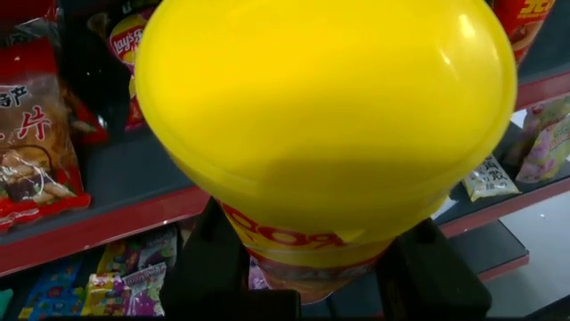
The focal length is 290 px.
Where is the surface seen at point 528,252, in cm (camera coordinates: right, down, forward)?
(94.3, 33.7, 112.6)

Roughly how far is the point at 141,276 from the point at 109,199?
0.424 meters

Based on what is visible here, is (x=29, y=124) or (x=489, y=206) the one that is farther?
(x=489, y=206)

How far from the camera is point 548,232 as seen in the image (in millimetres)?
1223

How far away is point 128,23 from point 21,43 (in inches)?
6.16

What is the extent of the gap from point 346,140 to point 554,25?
28.73 inches

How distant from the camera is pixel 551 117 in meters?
0.714

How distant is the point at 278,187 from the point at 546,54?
62.5 centimetres

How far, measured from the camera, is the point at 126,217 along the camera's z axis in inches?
15.22

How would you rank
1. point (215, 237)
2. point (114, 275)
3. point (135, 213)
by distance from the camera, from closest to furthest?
point (215, 237) < point (135, 213) < point (114, 275)

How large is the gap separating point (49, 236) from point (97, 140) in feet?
0.594

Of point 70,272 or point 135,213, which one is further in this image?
point 70,272

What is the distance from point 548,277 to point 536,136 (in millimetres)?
756

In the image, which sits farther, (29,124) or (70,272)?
(70,272)

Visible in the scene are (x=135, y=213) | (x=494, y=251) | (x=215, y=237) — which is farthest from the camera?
(x=494, y=251)

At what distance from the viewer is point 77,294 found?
0.763 m

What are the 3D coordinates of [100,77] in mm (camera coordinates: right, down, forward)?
(-331, -159, 529)

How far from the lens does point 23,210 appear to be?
38.9cm

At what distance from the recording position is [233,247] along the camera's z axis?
0.077 meters

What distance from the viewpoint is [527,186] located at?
0.810 m

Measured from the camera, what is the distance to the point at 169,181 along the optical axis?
1.306ft

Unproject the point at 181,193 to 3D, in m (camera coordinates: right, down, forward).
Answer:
(-0.134, 0.038, 0.386)

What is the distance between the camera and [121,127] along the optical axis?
20.43 inches
